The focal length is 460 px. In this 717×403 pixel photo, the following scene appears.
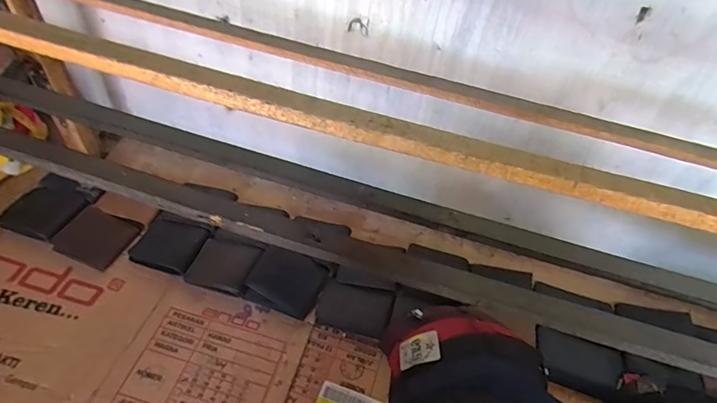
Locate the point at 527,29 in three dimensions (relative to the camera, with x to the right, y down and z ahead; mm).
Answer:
(231, -235, 626)

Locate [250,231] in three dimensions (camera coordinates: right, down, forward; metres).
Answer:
(-0.132, 0.037, 0.560)

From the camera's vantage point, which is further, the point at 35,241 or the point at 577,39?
the point at 35,241

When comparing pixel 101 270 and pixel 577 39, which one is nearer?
pixel 577 39

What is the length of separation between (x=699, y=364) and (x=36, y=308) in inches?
35.63

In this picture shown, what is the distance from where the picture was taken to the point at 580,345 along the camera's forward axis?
0.71 meters

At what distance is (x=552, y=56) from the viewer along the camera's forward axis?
0.64 metres

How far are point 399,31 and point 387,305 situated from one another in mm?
441

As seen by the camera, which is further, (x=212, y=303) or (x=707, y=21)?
(x=212, y=303)

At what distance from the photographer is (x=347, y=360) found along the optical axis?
2.298ft

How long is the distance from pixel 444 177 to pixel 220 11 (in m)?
0.49

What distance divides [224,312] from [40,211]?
0.41 m

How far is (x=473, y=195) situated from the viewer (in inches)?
34.37

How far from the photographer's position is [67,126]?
867 mm

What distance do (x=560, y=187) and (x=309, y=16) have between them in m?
0.50

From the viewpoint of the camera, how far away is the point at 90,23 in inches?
33.33

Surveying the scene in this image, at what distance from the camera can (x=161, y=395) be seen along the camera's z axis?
2.109 ft

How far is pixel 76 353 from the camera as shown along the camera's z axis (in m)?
0.68

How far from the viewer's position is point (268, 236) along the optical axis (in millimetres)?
554

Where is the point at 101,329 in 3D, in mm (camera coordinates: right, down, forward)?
(-392, 196, 703)

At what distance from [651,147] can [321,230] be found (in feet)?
1.19

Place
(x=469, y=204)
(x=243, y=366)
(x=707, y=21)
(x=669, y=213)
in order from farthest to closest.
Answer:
(x=469, y=204), (x=243, y=366), (x=707, y=21), (x=669, y=213)

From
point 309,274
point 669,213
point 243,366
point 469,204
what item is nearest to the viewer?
point 669,213
